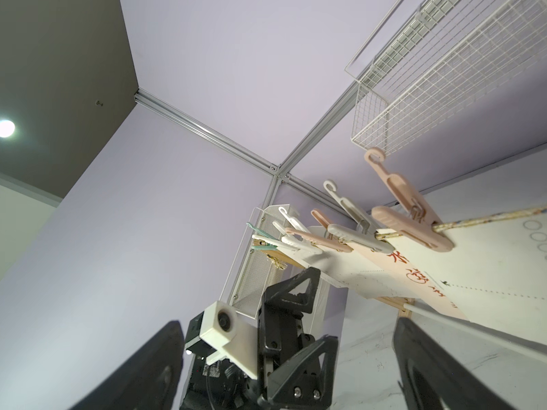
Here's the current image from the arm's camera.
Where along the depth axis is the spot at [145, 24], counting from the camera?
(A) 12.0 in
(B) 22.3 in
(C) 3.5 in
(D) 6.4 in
B
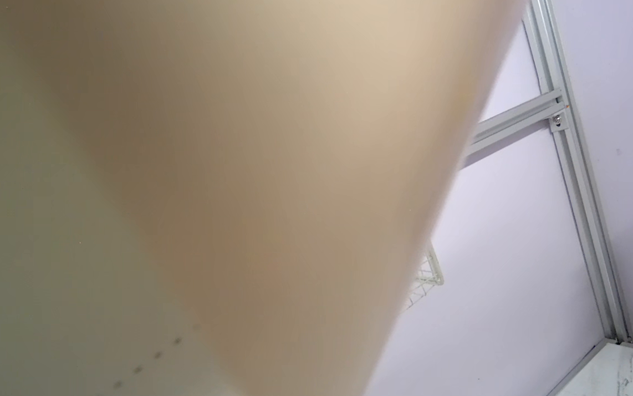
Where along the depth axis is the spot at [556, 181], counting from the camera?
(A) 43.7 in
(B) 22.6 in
B
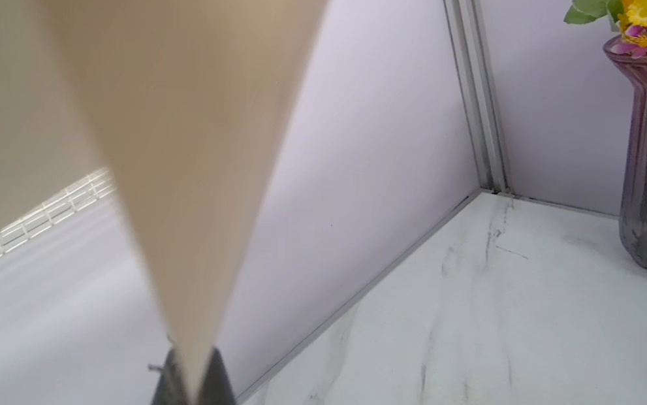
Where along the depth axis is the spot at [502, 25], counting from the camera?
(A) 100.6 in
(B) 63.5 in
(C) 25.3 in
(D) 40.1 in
C
